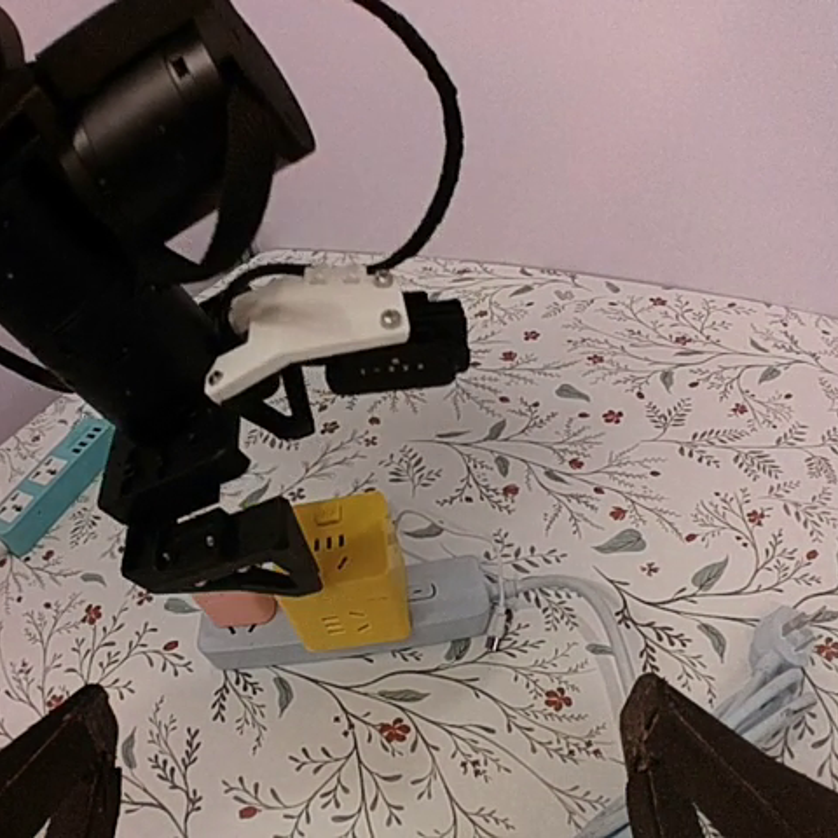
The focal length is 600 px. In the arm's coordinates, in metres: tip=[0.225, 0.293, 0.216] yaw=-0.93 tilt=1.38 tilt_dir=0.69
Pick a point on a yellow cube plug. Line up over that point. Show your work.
Yellow cube plug: at (346, 570)
Spot straight below the gripper: below the picture
Error right in the picture ≈ -0.038 m
Error up in the picture ≈ 0.137 m
Picture right, in the arm's axes = (cos(yaw), sin(yaw)) = (cos(-0.93), sin(-0.93)) = (0.598, -0.802)
Picture up, in the arm's axes = (-sin(yaw), cos(yaw)) = (0.802, 0.598)
Move = error right · picture right + error up · picture up = -0.038 · (0.598, -0.802) + 0.137 · (0.802, 0.598) = (0.087, 0.112) m
Goal = tip + move = (0.225, 0.293) + (0.087, 0.112) = (0.312, 0.405) m
Distance to move = √(0.087² + 0.112²) = 0.142 m
Lined up already (within 0.02 m)? 0.142 ≥ 0.02, so no
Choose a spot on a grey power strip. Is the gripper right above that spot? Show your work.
Grey power strip: at (449, 603)
Spot straight below the gripper: below the picture
Error right in the picture ≈ 0.004 m
Error up in the picture ≈ 0.149 m
Picture right, in the arm's axes = (cos(yaw), sin(yaw)) = (cos(-0.93), sin(-0.93)) = (0.598, -0.802)
Picture up, in the arm's axes = (-sin(yaw), cos(yaw)) = (0.802, 0.598)
Move = error right · picture right + error up · picture up = 0.004 · (0.598, -0.802) + 0.149 · (0.802, 0.598) = (0.122, 0.086) m
Goal = tip + move = (0.225, 0.293) + (0.122, 0.086) = (0.347, 0.379) m
Distance to move = √(0.122² + 0.086²) = 0.149 m
Lined up (within 0.02 m)? 0.149 ≥ 0.02, so no
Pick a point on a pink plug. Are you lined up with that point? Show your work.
Pink plug: at (238, 608)
Spot straight below the gripper: below the picture
Error right in the picture ≈ -0.113 m
Error up in the picture ≈ 0.151 m
Picture right, in the arm's axes = (cos(yaw), sin(yaw)) = (cos(-0.93), sin(-0.93)) = (0.598, -0.802)
Picture up, in the arm's axes = (-sin(yaw), cos(yaw)) = (0.802, 0.598)
Move = error right · picture right + error up · picture up = -0.113 · (0.598, -0.802) + 0.151 · (0.802, 0.598) = (0.054, 0.181) m
Goal = tip + move = (0.225, 0.293) + (0.054, 0.181) = (0.279, 0.474) m
Distance to move = √(0.054² + 0.181²) = 0.189 m
Lined up (within 0.02 m)? 0.189 ≥ 0.02, so no
